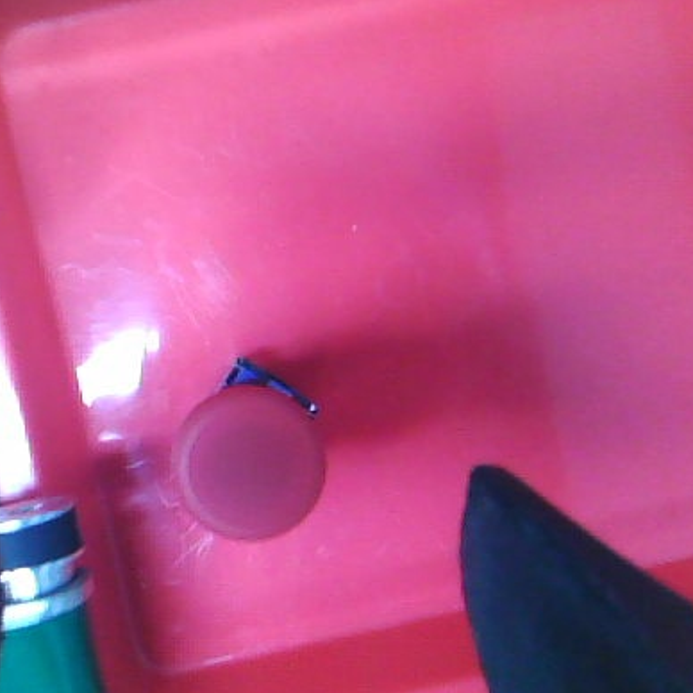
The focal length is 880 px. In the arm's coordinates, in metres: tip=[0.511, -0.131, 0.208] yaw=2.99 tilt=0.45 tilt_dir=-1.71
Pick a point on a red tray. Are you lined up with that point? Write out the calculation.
Red tray: pixel (449, 159)
Going straight down, the gripper lands at: (245, 472)
Offset right in the image ≈ 0.069 m
Offset up in the image ≈ 0.092 m
Image right, in the arm's axes = (cos(yaw), sin(yaw)) = (cos(2.99), sin(2.99)) = (-0.989, 0.151)
Image up, in the arm's axes = (-sin(yaw), cos(yaw)) = (-0.151, -0.989)
Move = offset right · image right + offset up · image up = 0.069 · (-0.989, 0.151) + 0.092 · (-0.151, -0.989) = (-0.082, -0.081) m
Goal = tip + move = (0.511, -0.131) + (-0.082, -0.081) = (0.429, -0.212) m
Distance to move = √((-0.082)² + (-0.081)²) = 0.115 m
Lined up (within 0.02 m)? 0.115 ≥ 0.02, so no
